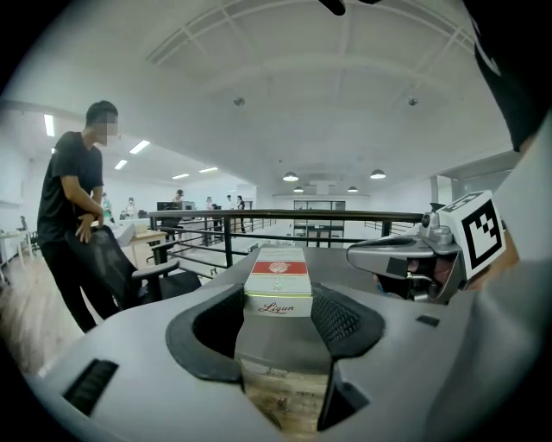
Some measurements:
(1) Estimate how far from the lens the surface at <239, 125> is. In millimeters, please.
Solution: 3070 mm
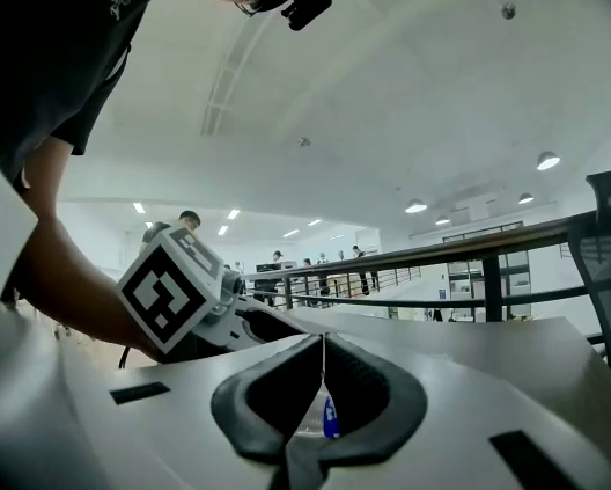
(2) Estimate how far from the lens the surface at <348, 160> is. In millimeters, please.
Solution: 3619 mm
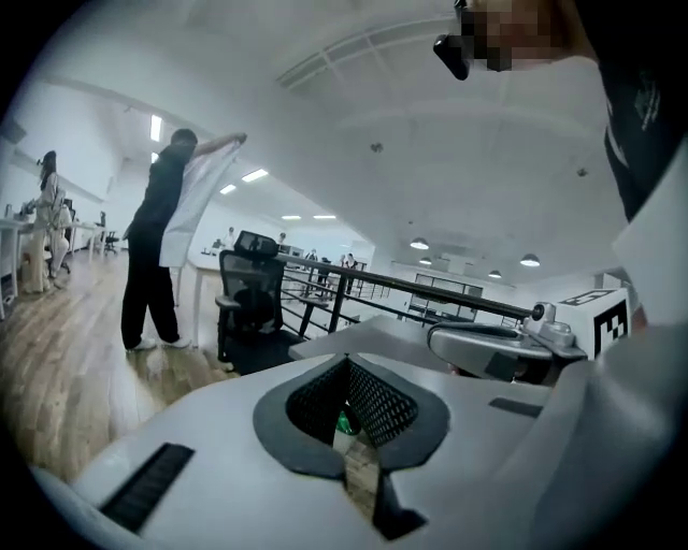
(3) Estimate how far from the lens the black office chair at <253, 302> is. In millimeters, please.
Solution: 1059 mm
